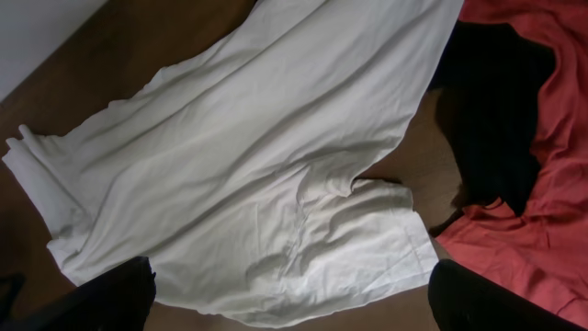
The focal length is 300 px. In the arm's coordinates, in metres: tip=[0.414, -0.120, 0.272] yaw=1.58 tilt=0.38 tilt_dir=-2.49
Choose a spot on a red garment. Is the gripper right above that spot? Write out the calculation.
Red garment: at (525, 251)
Spot straight below the gripper: (347, 165)
Offset right in the picture ≈ 0.187 m
Offset up in the picture ≈ -0.080 m
Picture right, in the arm's axes = (cos(yaw), sin(yaw)) = (cos(1.58), sin(1.58)) = (-0.009, 1.000)
Picture up, in the arm's axes = (-sin(yaw), cos(yaw)) = (-1.000, -0.009)
Move = offset right * picture right + offset up * picture up = 0.187 * (-0.009, 1.000) + (-0.080) * (-1.000, -0.009) = (0.078, 0.188) m
Goal = tip + move = (0.414, -0.120) + (0.078, 0.188) = (0.492, 0.068) m
Length of the move = sqrt(0.078^2 + 0.188^2) = 0.204 m
Lined up (within 0.02 m)? 0.204 >= 0.02, so no
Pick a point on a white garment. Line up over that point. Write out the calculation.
White garment: at (197, 179)
Spot straight below the gripper: (347, 165)
Offset right in the picture ≈ -0.205 m
Offset up in the picture ≈ -0.027 m
Picture right, in the arm's axes = (cos(yaw), sin(yaw)) = (cos(1.58), sin(1.58)) = (-0.009, 1.000)
Picture up, in the arm's axes = (-sin(yaw), cos(yaw)) = (-1.000, -0.009)
Move = offset right * picture right + offset up * picture up = -0.205 * (-0.009, 1.000) + (-0.027) * (-1.000, -0.009) = (0.029, -0.205) m
Goal = tip + move = (0.414, -0.120) + (0.029, -0.205) = (0.443, -0.325) m
Length of the move = sqrt(0.029^2 + (-0.205)^2) = 0.207 m
Lined up before moving (within 0.02 m)? 0.207 >= 0.02, so no
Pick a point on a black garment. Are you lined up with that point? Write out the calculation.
Black garment: at (497, 67)
Spot straight below the gripper: (347, 165)
Offset right in the picture ≈ 0.145 m
Offset up in the picture ≈ 0.106 m
Picture right, in the arm's axes = (cos(yaw), sin(yaw)) = (cos(1.58), sin(1.58)) = (-0.009, 1.000)
Picture up, in the arm's axes = (-sin(yaw), cos(yaw)) = (-1.000, -0.009)
Move = offset right * picture right + offset up * picture up = 0.145 * (-0.009, 1.000) + 0.106 * (-1.000, -0.009) = (-0.107, 0.144) m
Goal = tip + move = (0.414, -0.120) + (-0.107, 0.144) = (0.307, 0.024) m
Length of the move = sqrt((-0.107)^2 + 0.144^2) = 0.179 m
Lined up (within 0.02 m)? 0.179 >= 0.02, so no
